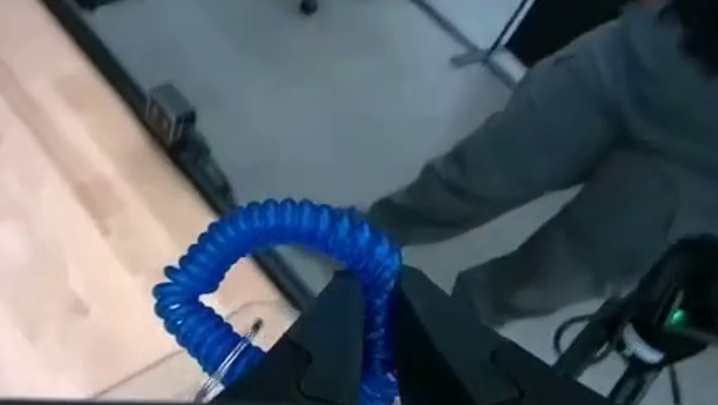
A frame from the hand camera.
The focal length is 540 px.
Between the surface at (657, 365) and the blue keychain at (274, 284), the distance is 14.4 inches.
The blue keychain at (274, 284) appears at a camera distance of 19.7 inches.
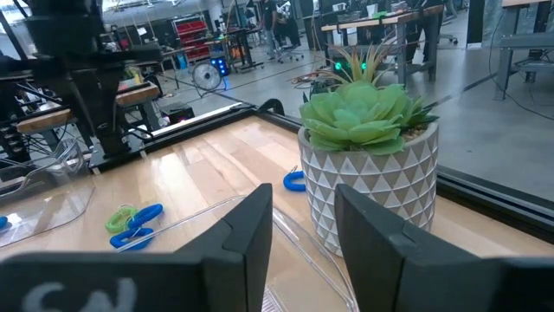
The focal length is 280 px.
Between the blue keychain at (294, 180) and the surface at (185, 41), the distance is 173.1 inches.
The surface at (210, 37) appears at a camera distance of 169.3 inches.
